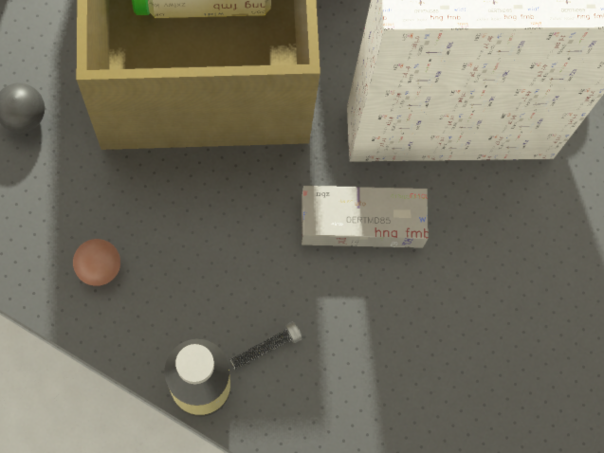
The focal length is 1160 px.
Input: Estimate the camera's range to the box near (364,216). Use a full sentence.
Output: From where the picture was taken, the box near (364,216) is about 1.064 m away.
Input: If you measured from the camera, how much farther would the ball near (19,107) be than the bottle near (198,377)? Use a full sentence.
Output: From the camera, the ball near (19,107) is more distant than the bottle near (198,377) by 0.150 m.
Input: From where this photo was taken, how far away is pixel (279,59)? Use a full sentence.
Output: The range from the camera to pixel (279,59) is 1.138 m.
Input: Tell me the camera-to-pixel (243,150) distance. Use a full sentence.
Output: Pixel (243,150) lies at roughly 1.113 m from the camera.
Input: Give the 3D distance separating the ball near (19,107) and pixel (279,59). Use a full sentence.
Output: Pixel (279,59) lies at a distance from the ball near (19,107) of about 0.255 m.
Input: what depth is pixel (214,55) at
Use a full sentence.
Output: From the viewpoint of this photo, pixel (214,55) is 1.136 m away.
